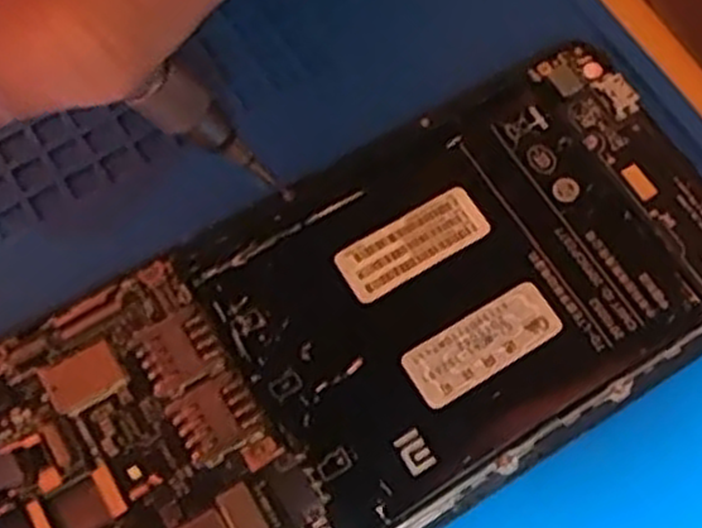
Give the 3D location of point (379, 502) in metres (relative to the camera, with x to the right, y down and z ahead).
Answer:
(0.005, 0.043, 0.155)

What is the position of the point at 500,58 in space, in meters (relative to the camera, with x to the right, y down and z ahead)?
(0.034, -0.046, 0.197)

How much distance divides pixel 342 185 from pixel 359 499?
6.4 cm

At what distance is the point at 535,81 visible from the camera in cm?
18.8

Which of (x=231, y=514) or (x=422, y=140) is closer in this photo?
(x=231, y=514)

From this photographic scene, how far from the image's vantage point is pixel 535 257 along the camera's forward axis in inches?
6.76

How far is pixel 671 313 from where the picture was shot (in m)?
0.162

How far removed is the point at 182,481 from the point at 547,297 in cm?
7.5

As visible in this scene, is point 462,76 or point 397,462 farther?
point 462,76

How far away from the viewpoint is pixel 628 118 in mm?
181

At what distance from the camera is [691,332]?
0.160 meters

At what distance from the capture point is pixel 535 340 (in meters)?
0.164

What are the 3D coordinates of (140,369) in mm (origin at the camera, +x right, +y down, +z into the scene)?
(-38, 20, 167)

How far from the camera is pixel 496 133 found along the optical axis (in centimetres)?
18.5

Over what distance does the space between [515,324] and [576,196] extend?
31 mm

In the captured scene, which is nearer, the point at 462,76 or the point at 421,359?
the point at 421,359

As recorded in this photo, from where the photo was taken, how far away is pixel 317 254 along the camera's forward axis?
0.582 feet

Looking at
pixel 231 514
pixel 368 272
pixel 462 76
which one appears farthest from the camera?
pixel 462 76

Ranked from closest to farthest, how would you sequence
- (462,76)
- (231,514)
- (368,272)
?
1. (231,514)
2. (368,272)
3. (462,76)

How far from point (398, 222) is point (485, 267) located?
20 mm

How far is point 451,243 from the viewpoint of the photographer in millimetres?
175

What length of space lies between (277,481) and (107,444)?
0.031m
